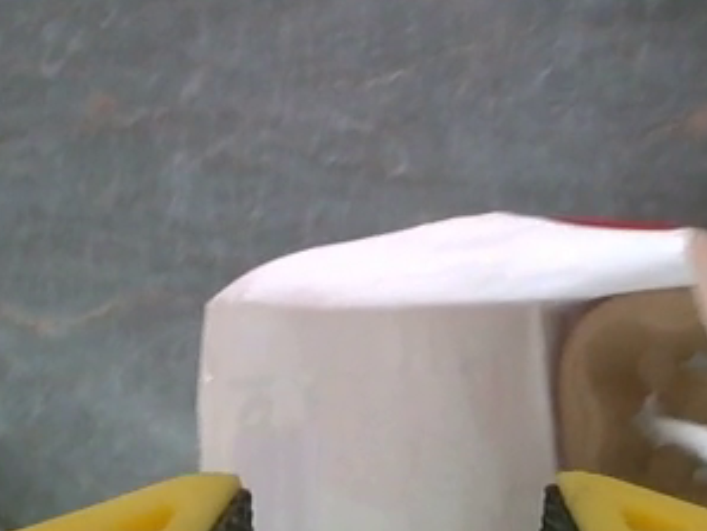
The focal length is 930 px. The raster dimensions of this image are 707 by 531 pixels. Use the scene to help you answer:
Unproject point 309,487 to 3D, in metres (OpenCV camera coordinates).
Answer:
(-0.011, 0.058, 0.252)

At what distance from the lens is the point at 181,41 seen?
57.5 centimetres

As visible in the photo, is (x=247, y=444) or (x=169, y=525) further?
(x=247, y=444)

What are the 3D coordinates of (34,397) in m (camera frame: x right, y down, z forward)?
(-0.204, 0.083, 0.615)

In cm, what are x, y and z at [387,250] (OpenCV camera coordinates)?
(0.7, -0.4, 19.8)

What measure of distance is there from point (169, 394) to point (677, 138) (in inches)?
12.68

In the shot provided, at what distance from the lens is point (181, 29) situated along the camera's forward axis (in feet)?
1.891

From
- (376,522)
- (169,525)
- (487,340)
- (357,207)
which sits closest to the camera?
(169,525)

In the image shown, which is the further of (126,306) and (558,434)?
(126,306)

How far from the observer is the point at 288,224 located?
526mm

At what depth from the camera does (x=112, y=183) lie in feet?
1.953

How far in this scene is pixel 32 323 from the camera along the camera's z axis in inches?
24.48

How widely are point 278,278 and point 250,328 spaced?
0.019 meters

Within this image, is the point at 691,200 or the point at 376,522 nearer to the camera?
the point at 376,522

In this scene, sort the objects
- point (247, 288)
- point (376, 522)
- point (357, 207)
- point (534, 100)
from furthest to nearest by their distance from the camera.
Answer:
1. point (357, 207)
2. point (534, 100)
3. point (376, 522)
4. point (247, 288)

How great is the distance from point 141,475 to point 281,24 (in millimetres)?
278

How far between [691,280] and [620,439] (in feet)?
0.820

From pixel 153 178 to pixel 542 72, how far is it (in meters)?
0.254

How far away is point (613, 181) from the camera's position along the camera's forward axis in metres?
0.435

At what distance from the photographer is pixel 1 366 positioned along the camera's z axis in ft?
2.076

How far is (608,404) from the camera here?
0.398 m

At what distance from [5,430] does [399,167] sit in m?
0.324

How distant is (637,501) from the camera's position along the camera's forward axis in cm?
8.4
